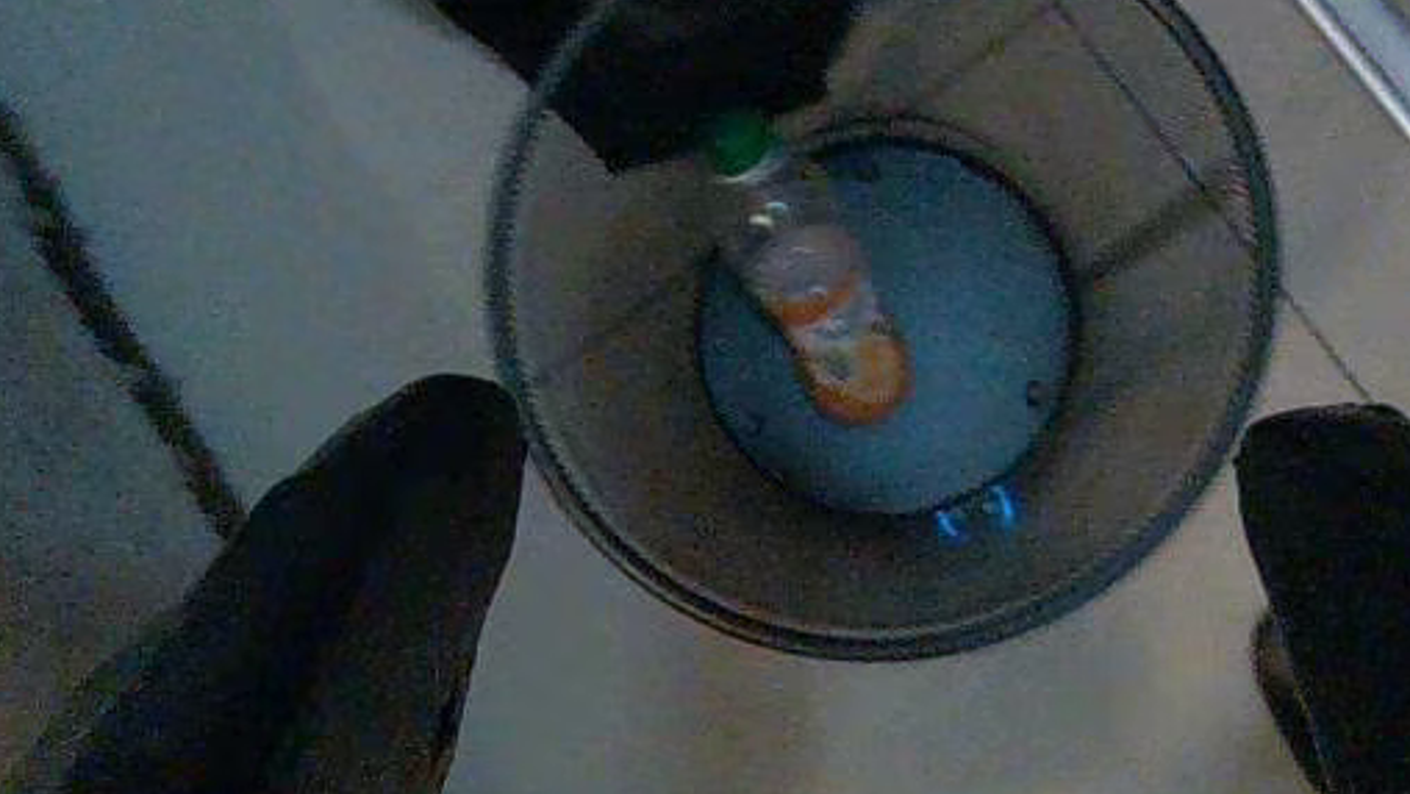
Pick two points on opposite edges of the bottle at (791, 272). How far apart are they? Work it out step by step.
Real span ≈ 5.5 cm
Edge pixels: (753, 291), (856, 242)
Span in the image = √((856 − 753)² + (291 − 242)²) = 114 px
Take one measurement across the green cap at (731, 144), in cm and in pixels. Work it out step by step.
Real span ≈ 2.8 cm
Edge pixels: (707, 156), (767, 127)
Span in the image = √((767 − 707)² + (156 − 127)²) = 67 px
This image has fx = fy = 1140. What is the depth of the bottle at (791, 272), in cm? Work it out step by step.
Distance from the camera = focal length × real span ÷ span in the image = 1140 × 5.5 ÷ 114 = 55.0 cm
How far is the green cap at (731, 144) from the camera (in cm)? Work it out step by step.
Distance from the camera = focal length × real span ÷ span in the image = 1140 × 2.8 ÷ 67 = 47.6 cm
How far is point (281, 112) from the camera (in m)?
0.68
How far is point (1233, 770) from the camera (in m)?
0.58
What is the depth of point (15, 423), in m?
0.52
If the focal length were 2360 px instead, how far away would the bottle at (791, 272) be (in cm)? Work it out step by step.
Distance from the camera = focal length × real span ÷ span in the image = 2360 × 5.5 ÷ 114 = 113.9 cm
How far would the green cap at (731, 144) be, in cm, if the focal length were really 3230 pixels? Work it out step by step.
Distance from the camera = focal length × real span ÷ span in the image = 3230 × 2.8 ÷ 67 = 135.0 cm
